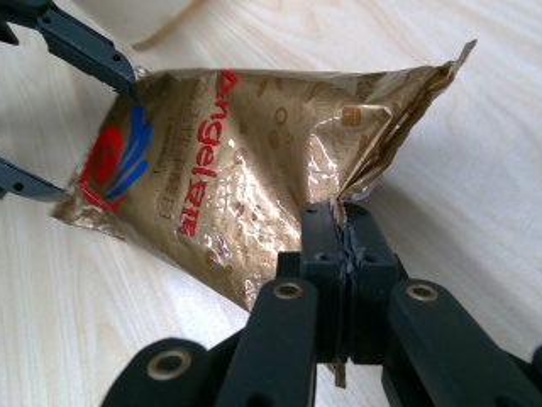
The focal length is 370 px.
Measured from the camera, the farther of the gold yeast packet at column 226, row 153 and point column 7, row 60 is point column 7, row 60.
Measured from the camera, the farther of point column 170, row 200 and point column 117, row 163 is point column 117, row 163.
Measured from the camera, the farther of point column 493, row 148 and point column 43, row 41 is point column 43, row 41.
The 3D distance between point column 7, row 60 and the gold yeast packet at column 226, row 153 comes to 341 millimeters.
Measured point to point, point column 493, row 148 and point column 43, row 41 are 374 millimeters apart.
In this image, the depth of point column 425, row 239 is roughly 127 millimeters.
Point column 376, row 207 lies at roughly 140 millimeters from the camera.
